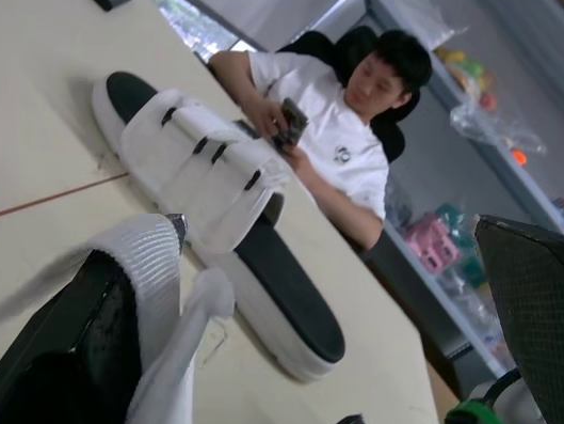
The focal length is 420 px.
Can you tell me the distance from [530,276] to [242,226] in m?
0.203

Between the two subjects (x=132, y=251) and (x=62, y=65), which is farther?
(x=62, y=65)

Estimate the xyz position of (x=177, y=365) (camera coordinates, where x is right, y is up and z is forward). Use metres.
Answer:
(-0.018, -0.026, 0.073)

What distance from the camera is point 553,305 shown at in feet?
0.228

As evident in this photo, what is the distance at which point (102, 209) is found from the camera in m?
0.232

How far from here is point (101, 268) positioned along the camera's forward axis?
0.069 metres

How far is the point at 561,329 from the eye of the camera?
0.068 m

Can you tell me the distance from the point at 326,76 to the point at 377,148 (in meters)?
0.253

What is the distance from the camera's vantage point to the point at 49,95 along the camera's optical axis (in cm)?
25.4

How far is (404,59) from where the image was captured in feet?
3.425

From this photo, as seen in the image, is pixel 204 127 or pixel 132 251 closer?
pixel 132 251

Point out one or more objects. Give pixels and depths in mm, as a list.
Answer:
- white strap (160,260): 79 mm

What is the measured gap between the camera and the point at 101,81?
282 millimetres

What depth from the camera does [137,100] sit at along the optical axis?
0.933 ft

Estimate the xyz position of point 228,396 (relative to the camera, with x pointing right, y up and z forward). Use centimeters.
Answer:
(-2.8, -9.6, 22.3)

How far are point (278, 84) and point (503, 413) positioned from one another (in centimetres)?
101.6

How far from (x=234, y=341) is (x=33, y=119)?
0.558 feet

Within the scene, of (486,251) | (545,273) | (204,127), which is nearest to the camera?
(545,273)
